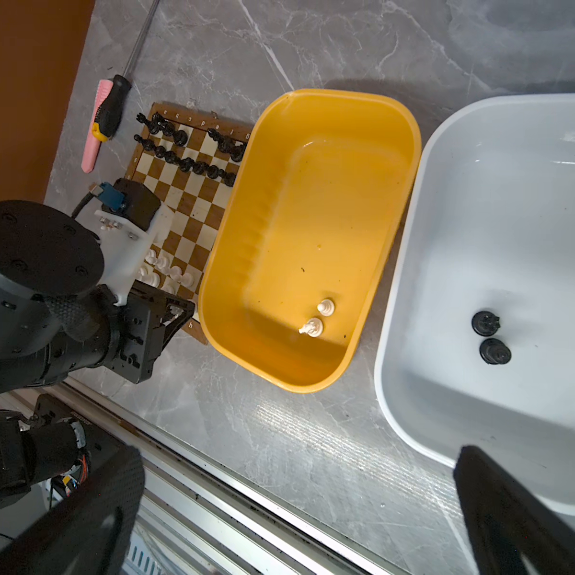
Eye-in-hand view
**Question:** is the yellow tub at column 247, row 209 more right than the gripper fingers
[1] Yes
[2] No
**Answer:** 2

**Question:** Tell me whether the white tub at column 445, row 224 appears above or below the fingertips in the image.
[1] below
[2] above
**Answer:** 2

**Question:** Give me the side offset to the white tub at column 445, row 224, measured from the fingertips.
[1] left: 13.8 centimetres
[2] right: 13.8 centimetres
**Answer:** 2

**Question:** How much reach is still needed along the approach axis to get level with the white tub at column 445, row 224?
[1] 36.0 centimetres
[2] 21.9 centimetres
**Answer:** 2

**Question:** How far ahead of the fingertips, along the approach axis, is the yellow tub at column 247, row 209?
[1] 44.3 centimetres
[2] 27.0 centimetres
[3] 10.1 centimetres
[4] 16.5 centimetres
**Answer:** 2

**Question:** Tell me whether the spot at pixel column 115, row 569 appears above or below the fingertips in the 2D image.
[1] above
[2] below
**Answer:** 2

